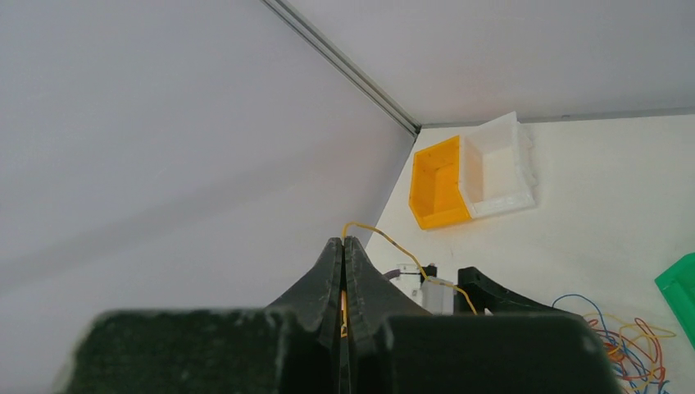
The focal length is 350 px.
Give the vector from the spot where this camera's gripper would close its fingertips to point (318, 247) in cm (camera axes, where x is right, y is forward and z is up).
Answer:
(-6.0, 75.8, -11.4)

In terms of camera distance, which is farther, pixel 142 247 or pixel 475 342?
pixel 142 247

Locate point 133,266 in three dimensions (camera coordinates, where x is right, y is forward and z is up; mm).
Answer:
(-399, 671, -135)

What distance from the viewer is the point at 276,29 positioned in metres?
0.78

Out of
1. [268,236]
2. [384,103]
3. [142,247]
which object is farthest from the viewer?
[384,103]

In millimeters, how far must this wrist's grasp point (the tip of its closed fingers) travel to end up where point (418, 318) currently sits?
118

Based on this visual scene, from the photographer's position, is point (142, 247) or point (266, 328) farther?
point (142, 247)

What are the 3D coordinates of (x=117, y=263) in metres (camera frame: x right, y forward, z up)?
(-0.419, 0.656, -0.127)

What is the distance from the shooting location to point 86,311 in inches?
25.15

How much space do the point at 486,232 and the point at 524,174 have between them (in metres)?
0.13

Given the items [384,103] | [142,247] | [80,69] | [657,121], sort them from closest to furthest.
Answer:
1. [657,121]
2. [80,69]
3. [142,247]
4. [384,103]

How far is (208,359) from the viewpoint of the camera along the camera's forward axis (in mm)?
30

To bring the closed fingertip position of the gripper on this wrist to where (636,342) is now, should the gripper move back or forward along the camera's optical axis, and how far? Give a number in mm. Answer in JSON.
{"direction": "forward", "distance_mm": 294}

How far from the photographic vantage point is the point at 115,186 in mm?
642

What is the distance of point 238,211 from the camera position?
0.78 meters

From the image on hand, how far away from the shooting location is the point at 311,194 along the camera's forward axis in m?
0.88

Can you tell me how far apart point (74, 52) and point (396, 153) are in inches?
29.42

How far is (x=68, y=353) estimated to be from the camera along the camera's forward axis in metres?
0.63

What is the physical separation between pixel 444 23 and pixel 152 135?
1.883 ft

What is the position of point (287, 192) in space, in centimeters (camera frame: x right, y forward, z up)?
(-13.1, 84.1, 0.9)

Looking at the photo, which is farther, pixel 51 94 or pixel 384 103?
pixel 384 103

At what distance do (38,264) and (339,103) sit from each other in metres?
0.69

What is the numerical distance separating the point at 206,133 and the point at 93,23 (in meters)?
0.25

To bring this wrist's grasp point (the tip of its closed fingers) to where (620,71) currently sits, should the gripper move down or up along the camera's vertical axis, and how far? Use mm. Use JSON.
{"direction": "up", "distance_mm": 210}

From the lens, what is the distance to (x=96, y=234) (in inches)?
24.90

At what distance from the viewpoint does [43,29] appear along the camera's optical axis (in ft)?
1.87

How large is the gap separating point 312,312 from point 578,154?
2.289 ft
